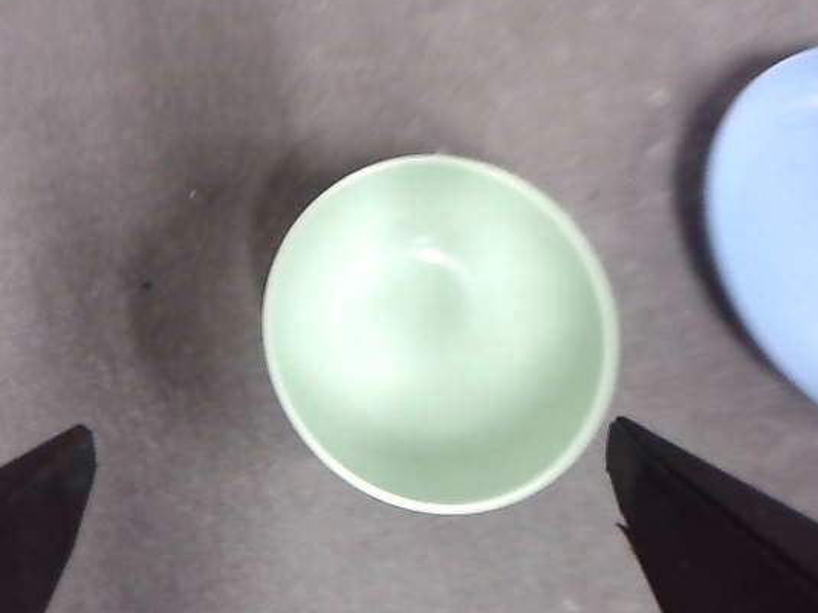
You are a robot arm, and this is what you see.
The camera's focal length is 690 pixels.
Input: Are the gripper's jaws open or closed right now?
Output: They're open.
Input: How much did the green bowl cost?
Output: I can't tell the bowl's price from a photo.
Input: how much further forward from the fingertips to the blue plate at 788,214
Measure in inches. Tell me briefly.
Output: Around 9.2 inches to go.
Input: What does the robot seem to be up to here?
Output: Probably reaching for the green bowl.
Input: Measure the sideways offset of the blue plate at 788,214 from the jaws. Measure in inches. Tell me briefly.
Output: For the blue plate at 788,214: 8.5 inches right.
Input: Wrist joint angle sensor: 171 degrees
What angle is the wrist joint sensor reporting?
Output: 171 degrees.
